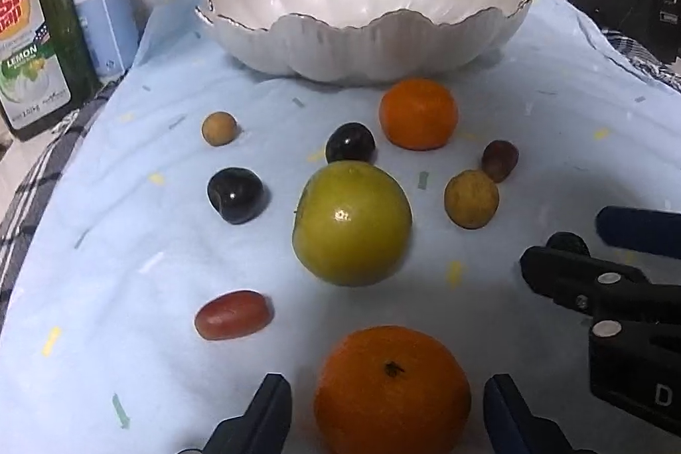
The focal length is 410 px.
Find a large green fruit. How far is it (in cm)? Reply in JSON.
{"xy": [352, 225], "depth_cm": 14.1}
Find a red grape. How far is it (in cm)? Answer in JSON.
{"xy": [233, 314], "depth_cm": 14.6}
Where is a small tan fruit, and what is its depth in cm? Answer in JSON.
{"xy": [220, 129], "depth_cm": 22.7}
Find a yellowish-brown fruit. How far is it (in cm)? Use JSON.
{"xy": [472, 198], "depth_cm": 17.7}
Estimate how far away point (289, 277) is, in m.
0.170
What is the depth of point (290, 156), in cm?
22.4
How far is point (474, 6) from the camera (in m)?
0.336
